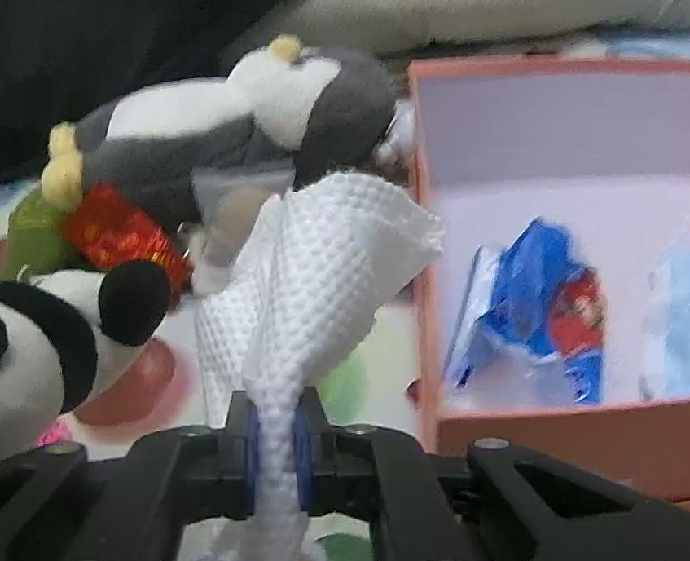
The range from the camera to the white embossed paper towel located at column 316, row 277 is 0.15m.
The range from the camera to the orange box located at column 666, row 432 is 0.22m.
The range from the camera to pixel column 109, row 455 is 0.36m.
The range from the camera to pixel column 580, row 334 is 0.37m.
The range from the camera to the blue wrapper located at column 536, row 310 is 0.34m.
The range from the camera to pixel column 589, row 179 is 0.52m.
